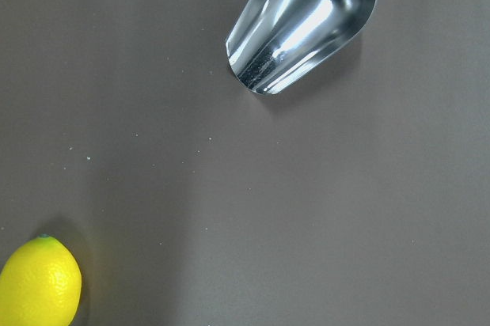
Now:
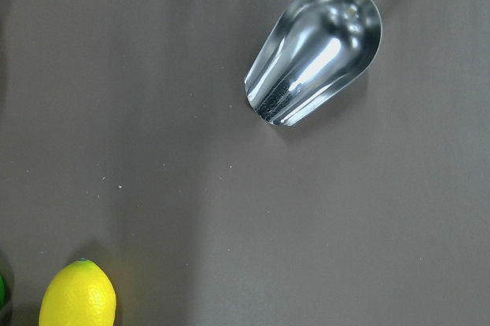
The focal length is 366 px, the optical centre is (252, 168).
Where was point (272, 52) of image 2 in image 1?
[256, 13]
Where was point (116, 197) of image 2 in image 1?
[84, 170]
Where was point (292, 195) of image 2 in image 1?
[276, 170]
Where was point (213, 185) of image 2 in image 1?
[190, 158]
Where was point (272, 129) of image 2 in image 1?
[256, 98]
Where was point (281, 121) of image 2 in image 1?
[264, 89]
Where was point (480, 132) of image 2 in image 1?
[481, 106]
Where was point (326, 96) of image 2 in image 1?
[314, 63]
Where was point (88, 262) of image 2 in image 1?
[50, 238]
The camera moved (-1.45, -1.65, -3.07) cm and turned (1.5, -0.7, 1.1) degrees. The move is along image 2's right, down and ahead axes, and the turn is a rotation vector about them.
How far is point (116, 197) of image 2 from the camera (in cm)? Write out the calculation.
Same point in image 1: (84, 170)
Lens distortion: small
With the camera's turn undone = (84, 170) rotated by (-1.5, 0.7, -1.1) degrees = (89, 183)
Parallax in x = 89 - 116 = -27 px
Pixels from centre = 89 - 252 = -163 px
Depth = (focal length * move right - pixels from centre * move ahead) / parallax = (366 * (-1.45) - (-163) * (-3.07)) / (-27) = (-530.7 - 500.41) / (-27) = -1031.11 / (-27) = 38.2 cm
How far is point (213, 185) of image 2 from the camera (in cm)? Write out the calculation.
Same point in image 1: (190, 158)
Lens distortion: small
With the camera's turn undone = (190, 158) rotated by (-1.5, 0.7, -1.1) degrees = (195, 169)
Parallax in x = 195 - 213 = -18 px
Pixels from centre = 195 - 252 = -57 px
Depth = (focal length * move right - pixels from centre * move ahead) / parallax = (366 * (-1.45) - (-57) * (-3.07)) / (-18) = (-530.7 - 174.99) / (-18) = -705.69 / (-18) = 39.2 cm
